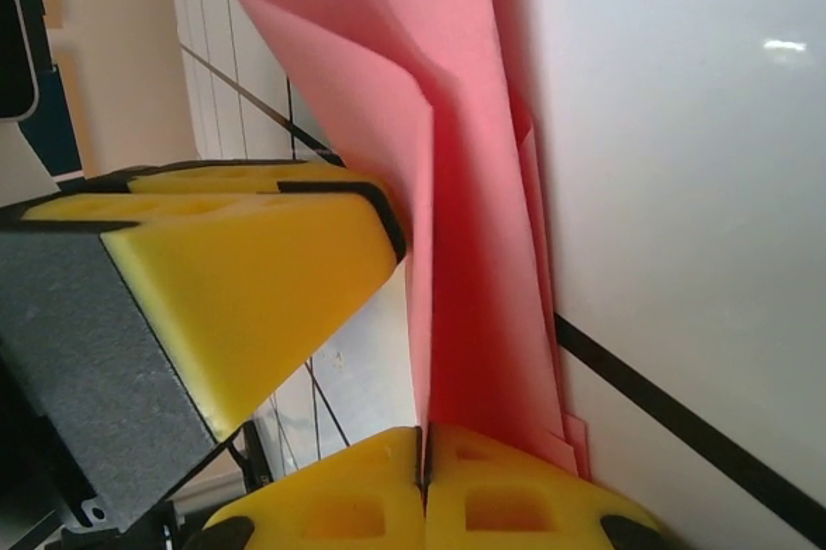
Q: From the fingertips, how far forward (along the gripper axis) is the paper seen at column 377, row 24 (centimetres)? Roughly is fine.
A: 3
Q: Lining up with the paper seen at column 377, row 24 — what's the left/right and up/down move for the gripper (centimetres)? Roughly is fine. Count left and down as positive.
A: [+1, -7]
